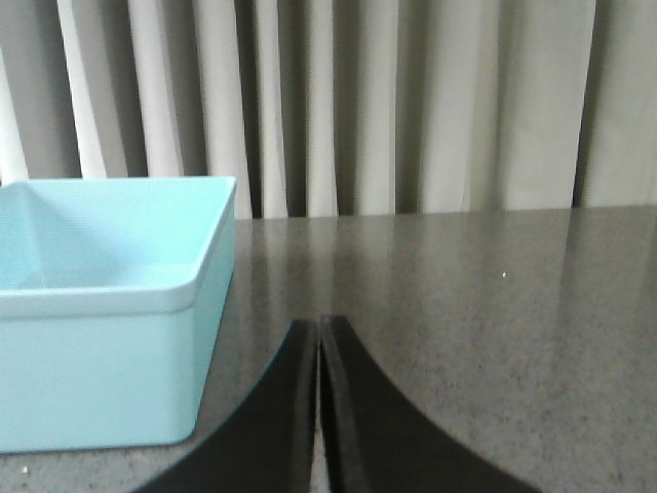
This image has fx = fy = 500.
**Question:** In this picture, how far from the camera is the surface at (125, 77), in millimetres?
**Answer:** Roughly 743 millimetres.

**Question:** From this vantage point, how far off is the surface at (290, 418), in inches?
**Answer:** 2.9 inches or so.

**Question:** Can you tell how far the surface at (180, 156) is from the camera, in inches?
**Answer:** I'd say 30.1 inches.

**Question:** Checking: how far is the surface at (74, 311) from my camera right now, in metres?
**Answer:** Depth: 0.265 metres.

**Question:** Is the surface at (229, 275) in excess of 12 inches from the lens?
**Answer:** yes

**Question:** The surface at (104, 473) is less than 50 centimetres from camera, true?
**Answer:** yes

